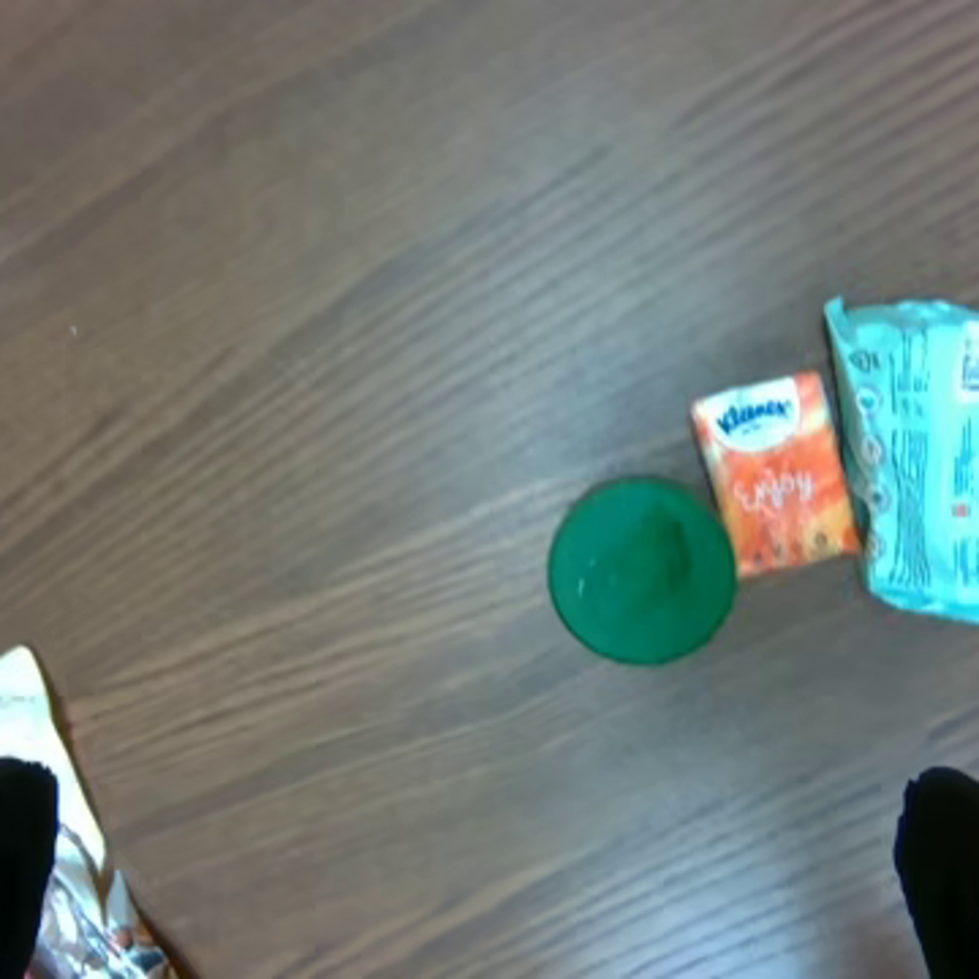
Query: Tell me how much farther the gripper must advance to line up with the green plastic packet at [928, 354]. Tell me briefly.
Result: Approximately 26.2 centimeters.
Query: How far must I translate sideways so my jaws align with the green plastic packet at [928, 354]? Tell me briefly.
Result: Close to 17.2 centimeters to the right.
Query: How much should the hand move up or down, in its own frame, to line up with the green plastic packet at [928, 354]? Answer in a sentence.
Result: Move 2.4 centimeters down.
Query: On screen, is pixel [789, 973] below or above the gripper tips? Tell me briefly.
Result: Pixel [789, 973] appears below the gripper tips in the 2D image.
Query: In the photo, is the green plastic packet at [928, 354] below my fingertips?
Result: No.
